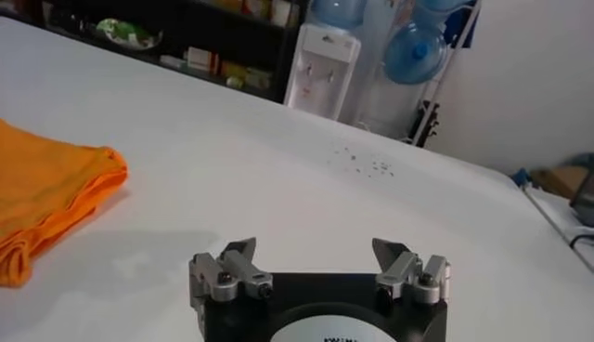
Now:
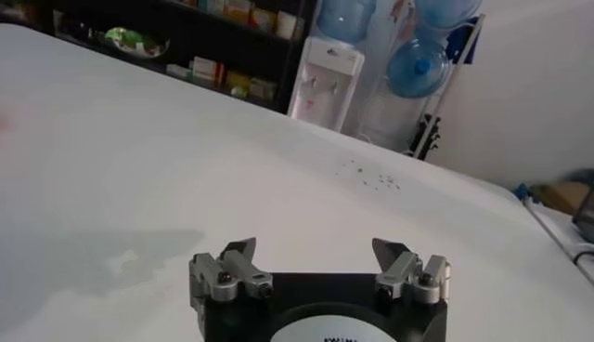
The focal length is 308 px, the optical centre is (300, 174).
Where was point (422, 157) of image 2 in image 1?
[421, 144]
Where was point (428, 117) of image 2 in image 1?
[426, 104]
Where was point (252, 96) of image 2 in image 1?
[248, 86]
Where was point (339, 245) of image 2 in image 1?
[332, 235]
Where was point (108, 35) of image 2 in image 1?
[99, 27]
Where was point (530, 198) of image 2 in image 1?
[529, 183]
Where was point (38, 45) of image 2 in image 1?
[23, 37]
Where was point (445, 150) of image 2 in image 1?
[443, 135]
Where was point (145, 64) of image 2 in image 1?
[139, 56]
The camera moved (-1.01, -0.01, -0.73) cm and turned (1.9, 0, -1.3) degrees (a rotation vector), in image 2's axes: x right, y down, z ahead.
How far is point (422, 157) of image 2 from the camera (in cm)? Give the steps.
In image 1: (421, 144)
Lens distortion: small
Without the rotation = (421, 144) rotated by (-1.9, 0, 1.3) degrees = (421, 157)
Disparity in x = 421 - 422 = -1 px, too small to triangulate
Depth by eye ≈ 180.8 cm
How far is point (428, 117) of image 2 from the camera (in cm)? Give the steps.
In image 1: (426, 104)
Lens distortion: small
Without the rotation = (426, 104) rotated by (-1.9, 0, 1.3) degrees = (427, 118)
Disparity in x = 427 - 428 = -1 px, too small to triangulate
Depth by eye ≈ 172.9 cm
